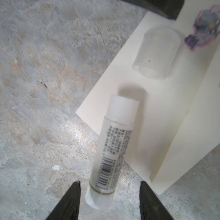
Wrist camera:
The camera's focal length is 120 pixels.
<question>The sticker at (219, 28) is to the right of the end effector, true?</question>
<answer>yes</answer>
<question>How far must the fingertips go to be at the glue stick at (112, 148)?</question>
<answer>0.030 m</answer>
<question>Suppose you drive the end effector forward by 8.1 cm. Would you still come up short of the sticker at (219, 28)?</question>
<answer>no</answer>
